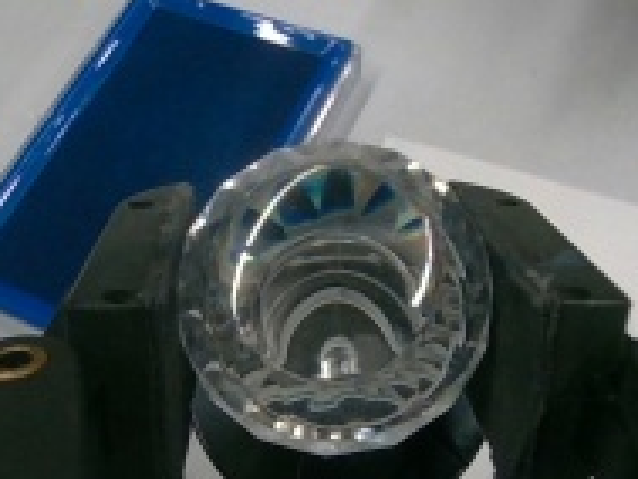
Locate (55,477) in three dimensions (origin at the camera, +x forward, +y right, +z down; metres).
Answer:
(0.061, -0.023, 0.020)

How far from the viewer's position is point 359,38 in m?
0.28

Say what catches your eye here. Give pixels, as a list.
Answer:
- clear faceted knob (332, 308)

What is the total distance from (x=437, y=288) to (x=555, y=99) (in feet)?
0.60

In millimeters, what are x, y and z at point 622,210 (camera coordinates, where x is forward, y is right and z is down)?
(238, 96, -9)

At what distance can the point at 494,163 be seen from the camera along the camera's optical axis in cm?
24.8

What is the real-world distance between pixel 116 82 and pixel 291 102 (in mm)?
61

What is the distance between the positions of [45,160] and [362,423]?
18.1 centimetres

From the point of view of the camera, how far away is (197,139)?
0.786ft

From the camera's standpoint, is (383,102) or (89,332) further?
(383,102)

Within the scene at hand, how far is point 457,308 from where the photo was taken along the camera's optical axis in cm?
9.7

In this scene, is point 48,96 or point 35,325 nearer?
point 35,325

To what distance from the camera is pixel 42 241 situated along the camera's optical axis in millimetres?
223

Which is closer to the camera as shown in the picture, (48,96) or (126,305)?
(126,305)

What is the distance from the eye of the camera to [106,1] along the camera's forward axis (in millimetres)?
292

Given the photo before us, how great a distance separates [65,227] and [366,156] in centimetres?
15.0

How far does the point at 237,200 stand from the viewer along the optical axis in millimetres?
101

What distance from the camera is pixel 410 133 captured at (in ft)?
0.84
